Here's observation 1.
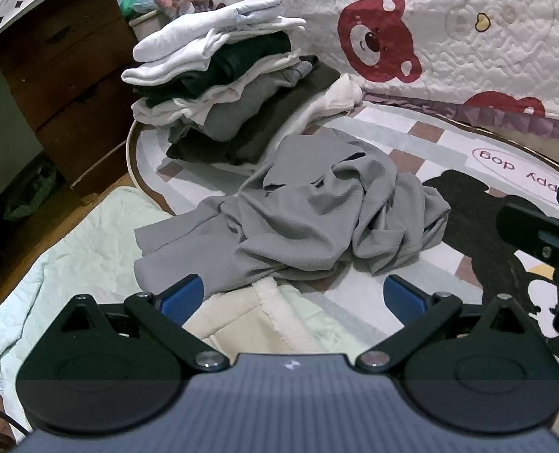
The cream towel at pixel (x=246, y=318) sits 0.312 m from the camera.
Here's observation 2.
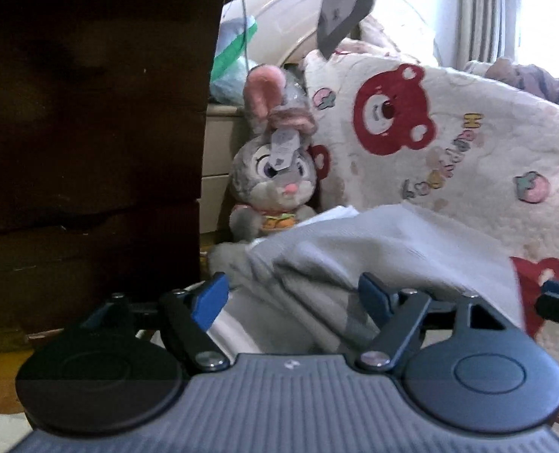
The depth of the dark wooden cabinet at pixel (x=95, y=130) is 0.251 m.
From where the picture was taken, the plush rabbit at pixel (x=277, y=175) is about 0.545 m away.
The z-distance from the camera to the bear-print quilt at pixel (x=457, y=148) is 0.461 m.
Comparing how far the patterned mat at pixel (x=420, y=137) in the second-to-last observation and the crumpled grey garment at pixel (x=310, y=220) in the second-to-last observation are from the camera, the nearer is the crumpled grey garment.
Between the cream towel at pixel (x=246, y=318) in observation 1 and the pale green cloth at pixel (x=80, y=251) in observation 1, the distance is 0.457 m.
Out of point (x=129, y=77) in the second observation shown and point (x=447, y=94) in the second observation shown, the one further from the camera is point (x=447, y=94) in the second observation shown.
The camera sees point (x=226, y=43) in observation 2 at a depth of 0.472 m.
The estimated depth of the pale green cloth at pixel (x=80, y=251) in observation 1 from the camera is 0.515 m.
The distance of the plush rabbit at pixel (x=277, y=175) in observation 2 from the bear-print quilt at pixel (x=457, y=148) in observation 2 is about 0.369 m.
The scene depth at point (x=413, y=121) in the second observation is 0.528 m.
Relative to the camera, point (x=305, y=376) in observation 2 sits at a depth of 0.056 m.
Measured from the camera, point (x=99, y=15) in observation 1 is 0.422 m away.
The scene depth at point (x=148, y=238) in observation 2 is 0.368 m.
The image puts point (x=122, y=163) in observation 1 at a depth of 0.690 m.
